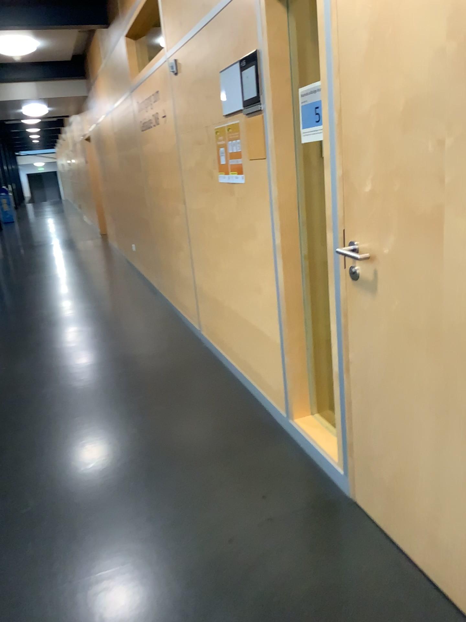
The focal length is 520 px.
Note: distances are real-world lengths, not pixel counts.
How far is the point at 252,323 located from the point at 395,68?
1.69 m

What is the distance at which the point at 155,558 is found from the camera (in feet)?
6.11

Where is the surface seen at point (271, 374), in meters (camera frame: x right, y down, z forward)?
(0.21, 0.37, 2.73)

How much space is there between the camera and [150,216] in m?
4.95

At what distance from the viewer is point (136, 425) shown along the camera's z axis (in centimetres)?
285

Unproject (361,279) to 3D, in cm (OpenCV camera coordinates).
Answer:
(44, -8, 175)

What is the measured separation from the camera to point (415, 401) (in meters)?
1.56

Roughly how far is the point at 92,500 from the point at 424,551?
4.43 feet

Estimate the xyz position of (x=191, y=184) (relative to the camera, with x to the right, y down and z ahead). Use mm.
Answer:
(-275, -815, 3520)

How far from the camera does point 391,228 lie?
1.52 meters

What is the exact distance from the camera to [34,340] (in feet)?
14.5

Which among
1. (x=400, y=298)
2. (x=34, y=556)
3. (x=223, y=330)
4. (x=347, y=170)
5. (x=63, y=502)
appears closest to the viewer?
(x=400, y=298)

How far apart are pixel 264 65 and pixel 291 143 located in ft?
1.11

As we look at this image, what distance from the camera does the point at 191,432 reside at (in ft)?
8.96

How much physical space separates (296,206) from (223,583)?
1.56 metres

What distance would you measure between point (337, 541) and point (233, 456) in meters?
0.72

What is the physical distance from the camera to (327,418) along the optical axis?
7.95 ft

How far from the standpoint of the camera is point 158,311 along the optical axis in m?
4.91

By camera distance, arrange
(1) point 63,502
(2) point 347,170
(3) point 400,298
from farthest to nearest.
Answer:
(1) point 63,502, (2) point 347,170, (3) point 400,298

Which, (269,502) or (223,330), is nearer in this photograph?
(269,502)

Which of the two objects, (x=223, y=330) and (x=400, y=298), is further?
(x=223, y=330)

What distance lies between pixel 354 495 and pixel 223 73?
6.68ft

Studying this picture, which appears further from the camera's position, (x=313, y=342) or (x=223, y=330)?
(x=223, y=330)
